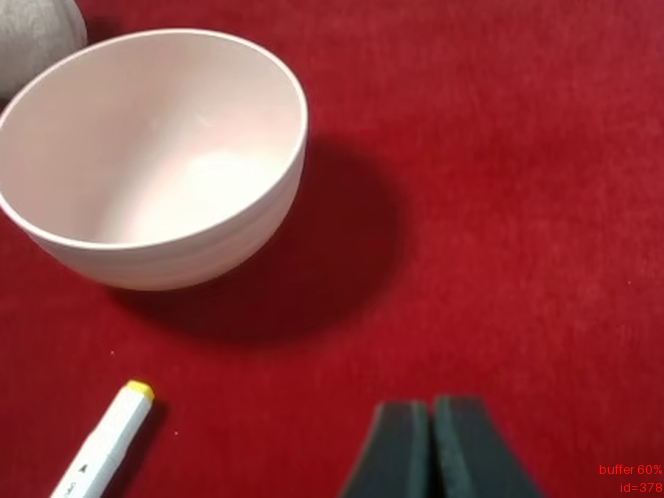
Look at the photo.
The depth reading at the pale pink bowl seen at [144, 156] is 50 centimeters.
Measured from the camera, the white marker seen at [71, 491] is 36 centimeters away.
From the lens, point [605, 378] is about 39 centimeters away.
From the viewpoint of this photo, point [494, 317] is 42 centimeters away.
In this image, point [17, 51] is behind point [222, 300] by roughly 9 centimeters.
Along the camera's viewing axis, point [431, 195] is 48 centimeters out.
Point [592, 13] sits 60 centimeters from the camera.
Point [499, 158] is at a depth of 50 centimeters.
